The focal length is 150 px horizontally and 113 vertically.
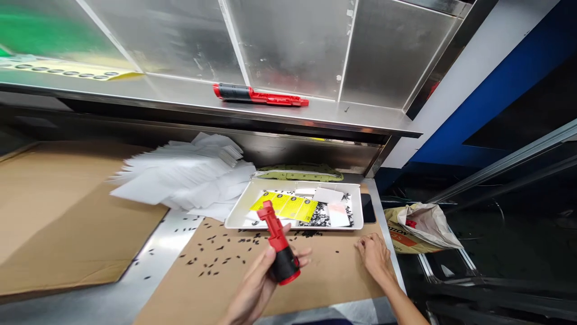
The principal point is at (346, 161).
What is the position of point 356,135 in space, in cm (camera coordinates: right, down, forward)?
(3.7, -13.2, 56.2)

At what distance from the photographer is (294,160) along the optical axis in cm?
62.8

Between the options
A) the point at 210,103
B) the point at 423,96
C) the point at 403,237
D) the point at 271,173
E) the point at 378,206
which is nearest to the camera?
the point at 210,103

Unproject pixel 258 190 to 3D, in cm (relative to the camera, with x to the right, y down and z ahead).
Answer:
(-33.6, 14.4, 55.5)

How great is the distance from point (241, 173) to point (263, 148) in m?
0.146

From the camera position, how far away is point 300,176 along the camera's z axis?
49.8 centimetres

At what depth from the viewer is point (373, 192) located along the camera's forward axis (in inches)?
24.89

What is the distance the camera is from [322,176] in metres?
0.521

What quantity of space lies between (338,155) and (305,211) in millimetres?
303

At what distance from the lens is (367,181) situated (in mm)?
683

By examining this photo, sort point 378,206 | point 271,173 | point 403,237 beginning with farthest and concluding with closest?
point 403,237 > point 378,206 > point 271,173

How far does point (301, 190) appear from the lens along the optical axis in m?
0.549

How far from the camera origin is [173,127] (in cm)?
46.6

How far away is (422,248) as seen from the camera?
2.868 ft

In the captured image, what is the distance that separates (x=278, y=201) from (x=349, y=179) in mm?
316

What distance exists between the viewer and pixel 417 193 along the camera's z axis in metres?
1.457

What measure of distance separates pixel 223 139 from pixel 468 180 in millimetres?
1037

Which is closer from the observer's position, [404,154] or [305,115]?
[305,115]

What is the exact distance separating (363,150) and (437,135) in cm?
27.6

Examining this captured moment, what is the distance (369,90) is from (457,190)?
0.802 metres

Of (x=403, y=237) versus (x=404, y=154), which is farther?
(x=403, y=237)

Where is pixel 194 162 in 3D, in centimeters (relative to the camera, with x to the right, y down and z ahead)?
(-41.2, 0.5, 39.6)

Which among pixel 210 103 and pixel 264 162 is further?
pixel 264 162
